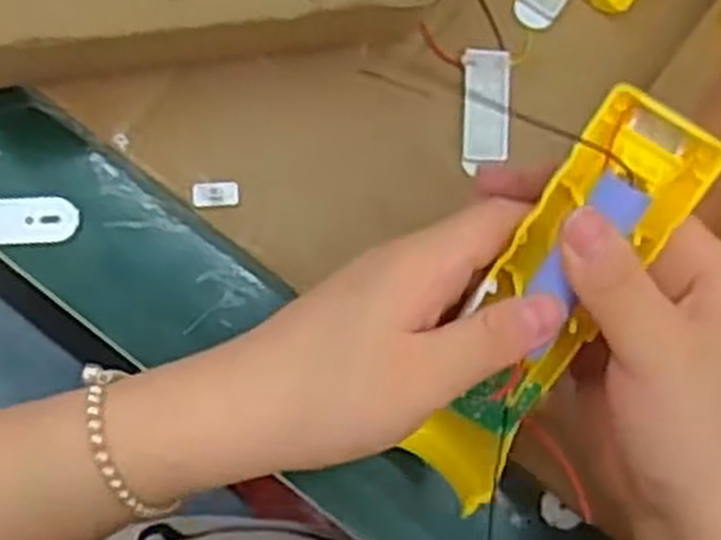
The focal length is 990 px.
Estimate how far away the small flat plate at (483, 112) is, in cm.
45.1
